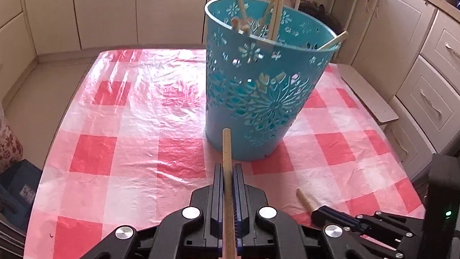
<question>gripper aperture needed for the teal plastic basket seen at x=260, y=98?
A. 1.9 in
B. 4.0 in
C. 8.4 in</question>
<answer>B. 4.0 in</answer>
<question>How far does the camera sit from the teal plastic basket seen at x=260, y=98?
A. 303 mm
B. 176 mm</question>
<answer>B. 176 mm</answer>
